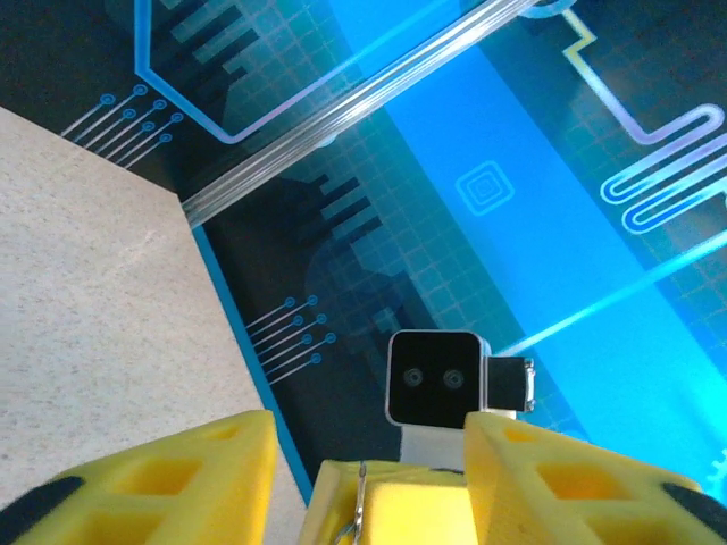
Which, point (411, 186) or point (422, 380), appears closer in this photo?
point (422, 380)

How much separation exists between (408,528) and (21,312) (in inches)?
17.39

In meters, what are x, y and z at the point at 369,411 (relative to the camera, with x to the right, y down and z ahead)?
(0.010, 0.225, 0.712)

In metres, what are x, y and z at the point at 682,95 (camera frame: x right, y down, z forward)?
(0.482, -0.266, 0.662)

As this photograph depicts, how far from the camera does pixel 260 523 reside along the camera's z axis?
0.275 feet

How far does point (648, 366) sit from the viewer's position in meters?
0.617

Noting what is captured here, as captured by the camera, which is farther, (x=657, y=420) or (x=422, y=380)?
(x=657, y=420)

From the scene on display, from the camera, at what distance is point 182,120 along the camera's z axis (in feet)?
2.220

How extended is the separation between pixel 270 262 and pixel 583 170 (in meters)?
0.548

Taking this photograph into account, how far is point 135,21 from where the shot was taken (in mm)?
515

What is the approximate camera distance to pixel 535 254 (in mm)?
686

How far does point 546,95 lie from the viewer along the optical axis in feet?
2.373

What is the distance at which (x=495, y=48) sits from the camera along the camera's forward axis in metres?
0.762

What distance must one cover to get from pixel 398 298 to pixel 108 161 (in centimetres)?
49.5

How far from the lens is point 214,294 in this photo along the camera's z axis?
745 millimetres

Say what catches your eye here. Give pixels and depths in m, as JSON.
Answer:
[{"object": "key", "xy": [359, 500], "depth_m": 0.099}]

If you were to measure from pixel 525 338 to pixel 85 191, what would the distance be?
653 mm

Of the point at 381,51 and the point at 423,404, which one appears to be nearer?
the point at 423,404
